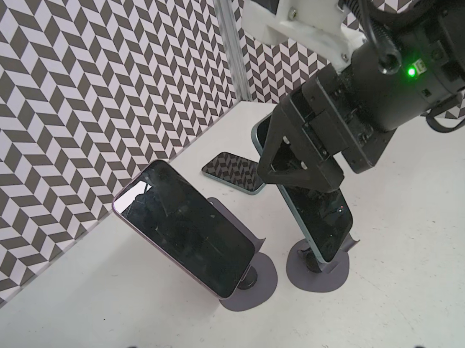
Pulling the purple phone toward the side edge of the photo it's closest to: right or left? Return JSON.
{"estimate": "left"}
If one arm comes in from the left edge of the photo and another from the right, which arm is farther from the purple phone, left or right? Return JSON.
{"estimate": "right"}
